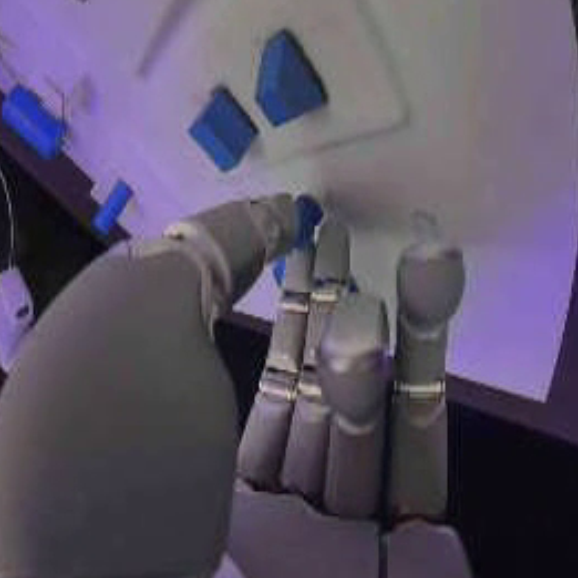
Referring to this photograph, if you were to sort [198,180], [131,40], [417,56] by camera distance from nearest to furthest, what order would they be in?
[417,56], [131,40], [198,180]

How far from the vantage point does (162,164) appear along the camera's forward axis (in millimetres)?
186

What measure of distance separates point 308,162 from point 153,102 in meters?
0.088

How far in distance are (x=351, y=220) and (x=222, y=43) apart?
85mm

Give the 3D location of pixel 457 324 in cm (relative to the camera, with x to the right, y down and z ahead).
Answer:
(9.8, 1.4, 16.2)

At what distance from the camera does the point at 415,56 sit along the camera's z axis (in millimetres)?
77

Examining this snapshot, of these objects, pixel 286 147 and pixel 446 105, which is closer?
pixel 446 105

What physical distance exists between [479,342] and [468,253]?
2.34 inches

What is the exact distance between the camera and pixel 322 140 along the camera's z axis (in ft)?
0.357

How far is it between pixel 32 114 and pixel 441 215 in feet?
0.988

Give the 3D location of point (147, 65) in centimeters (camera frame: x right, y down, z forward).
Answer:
(-6.3, -8.8, 11.9)

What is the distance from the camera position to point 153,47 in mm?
107

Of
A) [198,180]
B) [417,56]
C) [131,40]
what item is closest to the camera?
[417,56]

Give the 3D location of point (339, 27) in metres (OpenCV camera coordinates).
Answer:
(0.017, -0.059, 0.076)

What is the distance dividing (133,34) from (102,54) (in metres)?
0.034

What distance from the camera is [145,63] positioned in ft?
0.381

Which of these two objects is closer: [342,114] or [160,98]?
[342,114]

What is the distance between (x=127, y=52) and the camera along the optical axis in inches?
4.38

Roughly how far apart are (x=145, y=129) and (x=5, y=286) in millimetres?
265

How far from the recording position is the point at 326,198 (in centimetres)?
14.3

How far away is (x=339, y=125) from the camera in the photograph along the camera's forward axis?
3.94 inches

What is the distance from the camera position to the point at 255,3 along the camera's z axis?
79mm

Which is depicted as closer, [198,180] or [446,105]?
[446,105]
